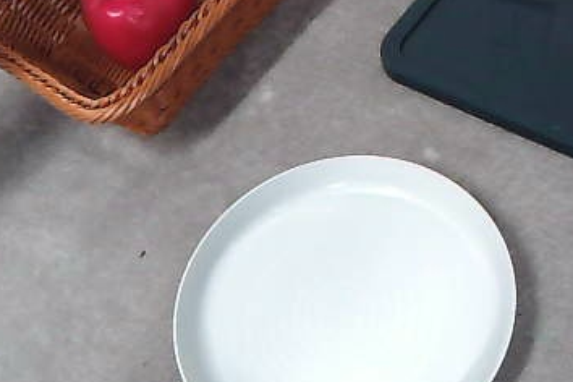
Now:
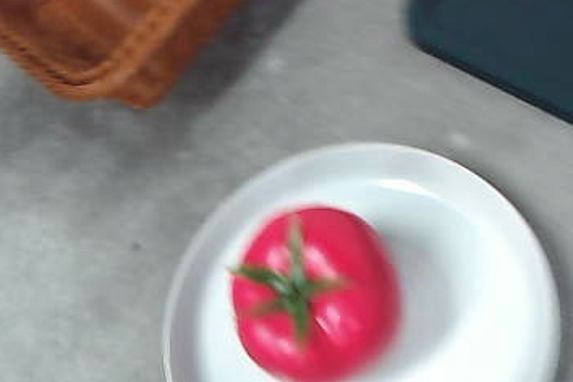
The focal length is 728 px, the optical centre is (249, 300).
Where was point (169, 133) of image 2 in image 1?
[172, 155]
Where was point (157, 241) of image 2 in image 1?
[164, 247]
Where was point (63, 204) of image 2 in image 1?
[76, 219]
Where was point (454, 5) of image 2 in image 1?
[421, 44]
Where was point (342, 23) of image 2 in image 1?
[325, 61]
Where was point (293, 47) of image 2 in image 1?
[283, 81]
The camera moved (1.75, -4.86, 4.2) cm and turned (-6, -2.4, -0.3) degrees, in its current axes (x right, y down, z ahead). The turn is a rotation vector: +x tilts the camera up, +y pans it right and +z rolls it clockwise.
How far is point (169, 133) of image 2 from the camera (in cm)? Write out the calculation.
Same point in image 1: (172, 155)
Lens distortion: small
Without the rotation = (172, 155) rotated by (6, 2.4, 0.3) degrees = (202, 74)
Disparity in y = 74 - 133 = -59 px
Pixels from centre = 74 - 300 = -226 px
Depth = (focal length * move down - pixels from centre * move ahead) / disparity = (728 * (-4.86) - (-226) * 4.2) / (-59) = (-3538.08 - (-949.2)) / (-59) = -2588.88 / (-59) = 43.9 cm
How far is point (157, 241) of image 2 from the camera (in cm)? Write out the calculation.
Same point in image 1: (164, 247)
Lens distortion: small
Without the rotation = (164, 247) rotated by (6, 2.4, 0.3) degrees = (194, 169)
Disparity in y = 169 - 241 = -72 px
Pixels from centre = 169 - 300 = -131 px
Depth = (focal length * move down - pixels from centre * move ahead) / disparity = (728 * (-4.86) - (-131) * 4.2) / (-72) = (-3538.08 - (-550.2)) / (-72) = -2987.88 / (-72) = 41.5 cm
